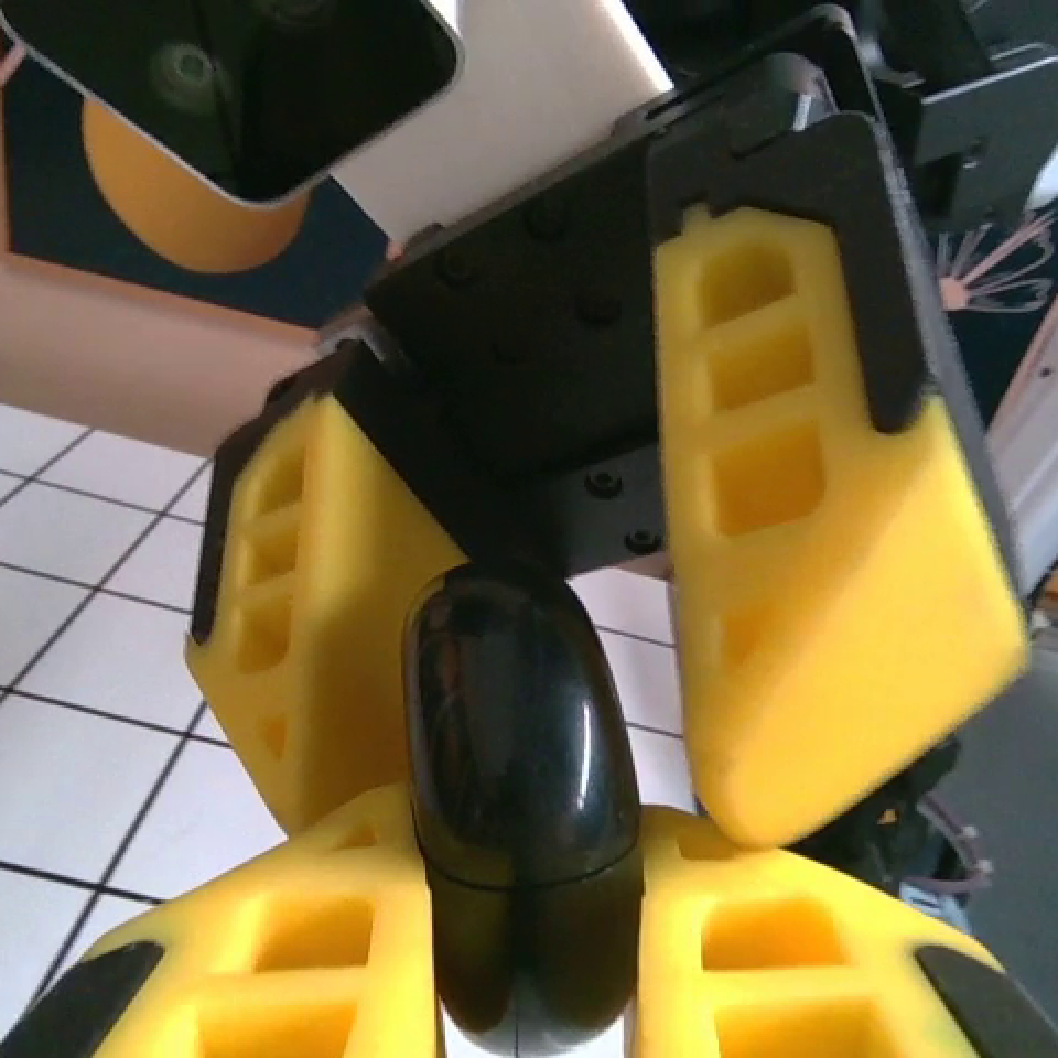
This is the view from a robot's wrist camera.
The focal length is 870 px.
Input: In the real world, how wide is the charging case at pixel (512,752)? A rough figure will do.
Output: Probably around 2 centimeters.
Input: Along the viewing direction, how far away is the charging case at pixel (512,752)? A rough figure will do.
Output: Close to 7 centimeters.
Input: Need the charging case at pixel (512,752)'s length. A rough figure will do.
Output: My estimate is 4 centimeters.
